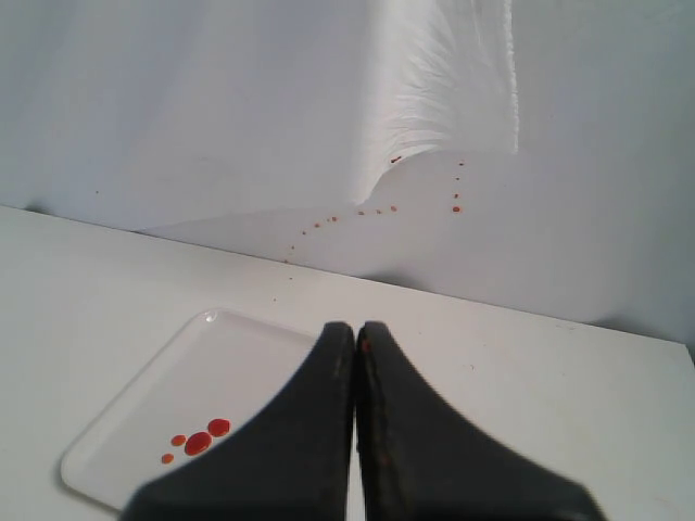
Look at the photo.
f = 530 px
* **foreground pick, the spot at pixel <653, 305> vs the tray at <162, 406>:** The tray at <162, 406>
* **direct distance the spot at pixel <89, 232>–the tray at <162, 406>:** 0.389 metres
* **true distance the spot at pixel <108, 301> to the spot at pixel <216, 334>:** 0.160 metres
